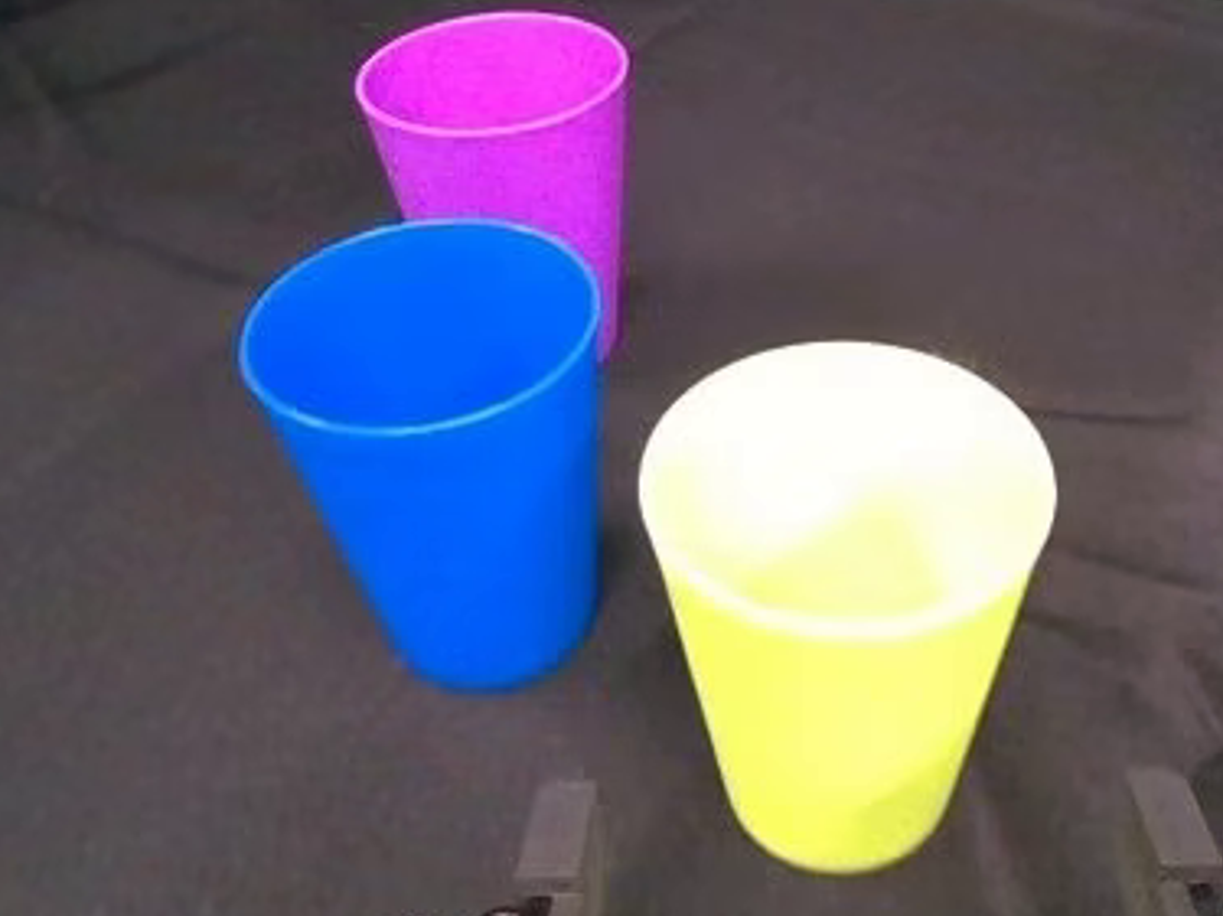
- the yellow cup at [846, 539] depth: 9 inches
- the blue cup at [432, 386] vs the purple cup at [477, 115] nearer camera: the blue cup
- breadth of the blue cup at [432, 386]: 2 inches
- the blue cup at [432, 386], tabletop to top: 3 inches
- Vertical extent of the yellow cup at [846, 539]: 3 inches
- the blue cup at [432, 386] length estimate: 4 inches
